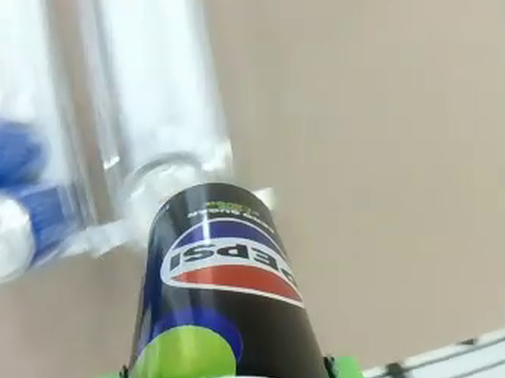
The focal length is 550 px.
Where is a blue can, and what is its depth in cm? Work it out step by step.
Position in the image: (11, 230)
Endpoints: (6, 187), (16, 276)
Size in pixels = √((16 - 6)² + (276 - 187)²) = 90 px
Actual size ≈ 5.0 cm
Depth = focal length × actual size / size in pixels = 550 × 5.0 / 90 = 30.6 cm
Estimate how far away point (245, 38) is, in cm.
41.1
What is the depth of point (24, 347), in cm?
43.8
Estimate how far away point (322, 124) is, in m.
0.42
